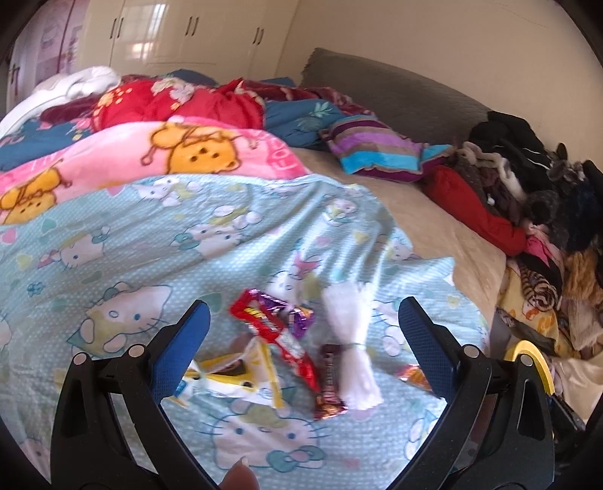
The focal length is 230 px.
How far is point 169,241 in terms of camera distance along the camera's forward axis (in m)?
0.28

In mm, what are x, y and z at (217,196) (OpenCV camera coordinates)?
(-145, -75, 379)

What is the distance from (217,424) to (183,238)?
238 millimetres

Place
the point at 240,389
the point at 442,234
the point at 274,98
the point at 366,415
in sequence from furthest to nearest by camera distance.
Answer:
the point at 274,98, the point at 442,234, the point at 366,415, the point at 240,389

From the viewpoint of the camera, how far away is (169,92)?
49.1 cm

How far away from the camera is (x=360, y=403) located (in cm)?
16.4

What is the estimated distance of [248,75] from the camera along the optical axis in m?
2.23

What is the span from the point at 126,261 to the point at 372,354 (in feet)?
1.04

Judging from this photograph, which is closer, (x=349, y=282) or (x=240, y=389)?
(x=240, y=389)

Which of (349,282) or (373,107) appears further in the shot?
(373,107)

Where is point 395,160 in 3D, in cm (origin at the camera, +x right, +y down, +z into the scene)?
(31.2, -26.4, 69.7)

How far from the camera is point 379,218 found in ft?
1.58

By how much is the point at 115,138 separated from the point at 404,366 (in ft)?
1.93

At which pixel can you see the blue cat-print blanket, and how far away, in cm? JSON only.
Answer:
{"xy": [124, 241], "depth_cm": 24.7}

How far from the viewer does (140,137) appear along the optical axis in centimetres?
33.0

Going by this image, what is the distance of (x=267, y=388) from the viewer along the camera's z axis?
16.0 cm

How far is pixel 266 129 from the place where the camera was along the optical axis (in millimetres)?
690

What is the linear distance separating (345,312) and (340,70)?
204.8cm
